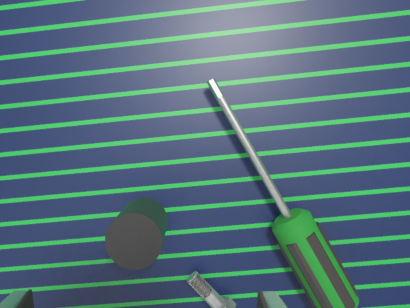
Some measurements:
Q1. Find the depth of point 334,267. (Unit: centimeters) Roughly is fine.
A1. 18 cm

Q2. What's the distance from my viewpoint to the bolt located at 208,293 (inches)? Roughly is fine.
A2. 7 in

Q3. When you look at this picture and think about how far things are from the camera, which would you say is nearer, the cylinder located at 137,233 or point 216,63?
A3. the cylinder located at 137,233

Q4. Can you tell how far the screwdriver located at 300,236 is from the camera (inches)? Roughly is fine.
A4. 7 in

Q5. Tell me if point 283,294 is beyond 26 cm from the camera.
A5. nope

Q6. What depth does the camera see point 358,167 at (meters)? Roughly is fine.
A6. 0.20 m

